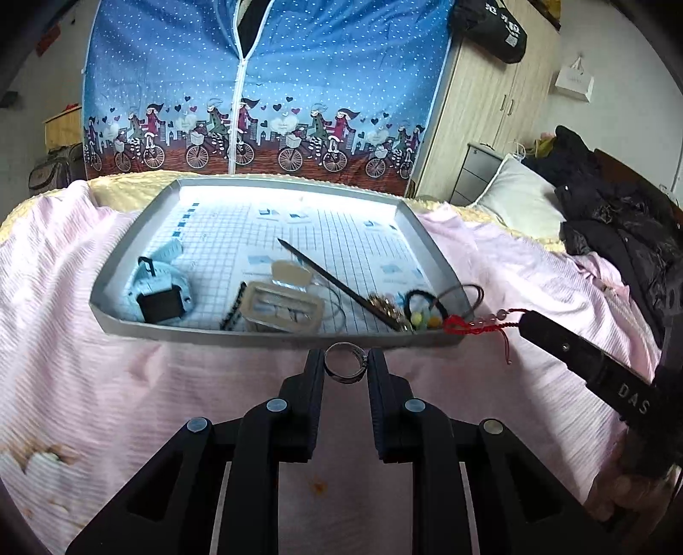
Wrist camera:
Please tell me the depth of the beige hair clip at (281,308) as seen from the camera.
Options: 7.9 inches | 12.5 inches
7.9 inches
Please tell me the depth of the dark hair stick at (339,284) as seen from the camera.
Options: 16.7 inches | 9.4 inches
9.4 inches
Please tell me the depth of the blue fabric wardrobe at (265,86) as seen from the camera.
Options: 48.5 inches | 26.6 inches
26.6 inches
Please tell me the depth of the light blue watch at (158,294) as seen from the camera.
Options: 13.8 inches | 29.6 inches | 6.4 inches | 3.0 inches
6.4 inches
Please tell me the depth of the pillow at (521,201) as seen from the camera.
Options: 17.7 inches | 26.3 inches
26.3 inches
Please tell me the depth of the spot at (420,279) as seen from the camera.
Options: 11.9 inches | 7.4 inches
11.9 inches
